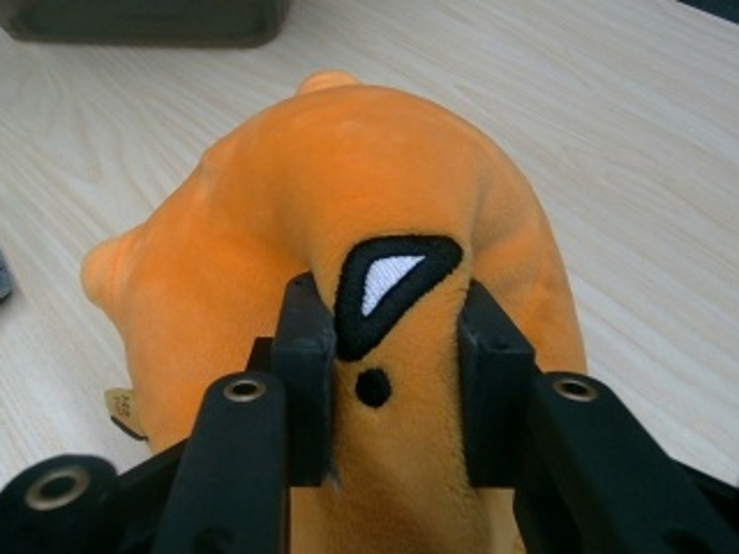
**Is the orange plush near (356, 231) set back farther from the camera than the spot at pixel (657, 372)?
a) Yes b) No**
b) No

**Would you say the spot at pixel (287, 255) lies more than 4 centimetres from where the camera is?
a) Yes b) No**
a) Yes

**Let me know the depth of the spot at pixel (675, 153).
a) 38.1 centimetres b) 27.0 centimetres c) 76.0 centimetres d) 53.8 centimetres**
b) 27.0 centimetres

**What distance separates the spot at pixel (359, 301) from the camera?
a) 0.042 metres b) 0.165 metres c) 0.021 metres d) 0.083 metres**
d) 0.083 metres

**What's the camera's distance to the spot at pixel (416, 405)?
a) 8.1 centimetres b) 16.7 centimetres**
a) 8.1 centimetres

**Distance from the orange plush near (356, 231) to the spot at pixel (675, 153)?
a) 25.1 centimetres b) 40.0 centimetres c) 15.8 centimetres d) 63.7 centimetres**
a) 25.1 centimetres

